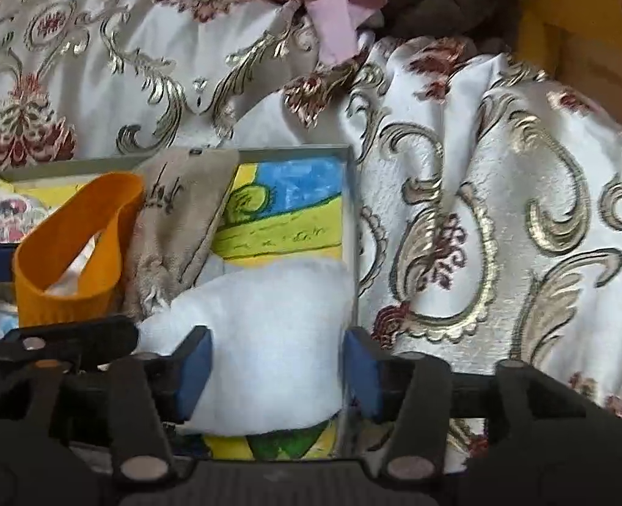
(1) I need to know which is nearer the camera, the surface at 429,33 or the surface at 49,77.
Solution: surface at 49,77
(2) How far away does the surface at 467,106 sit from the point where this was shot? I need it in millimetres. Number only.
Solution: 282
(3) Which is further off, the surface at 244,119 or the surface at 326,5?
Solution: surface at 326,5
(4) What's the as-the-crow-flies distance from the surface at 429,33 to the surface at 467,106? I need it in millimetres. Number only.
Solution: 208
(5) So how far away from us is the surface at 24,458 in this picture? I need it in millimetres. Number only.
Solution: 48
